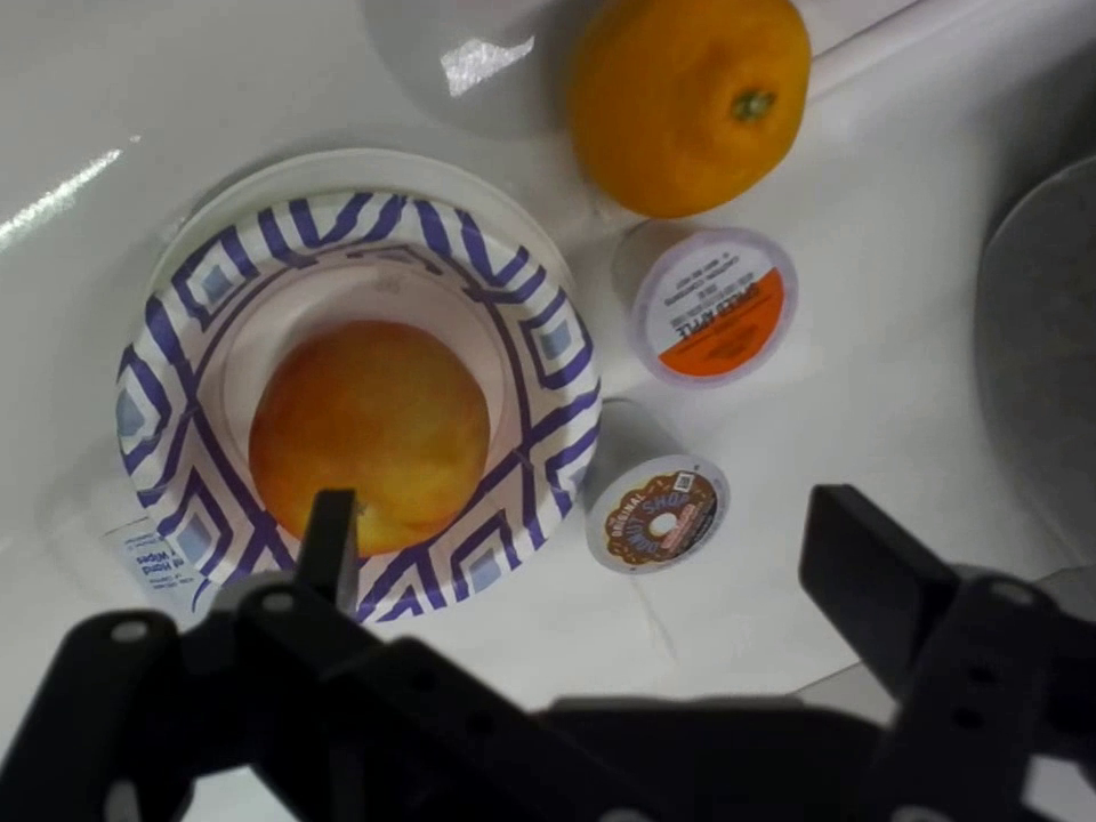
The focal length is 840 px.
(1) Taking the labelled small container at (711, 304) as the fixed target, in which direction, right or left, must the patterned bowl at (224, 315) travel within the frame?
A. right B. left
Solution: A
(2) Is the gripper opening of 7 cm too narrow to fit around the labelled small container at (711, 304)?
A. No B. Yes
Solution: A
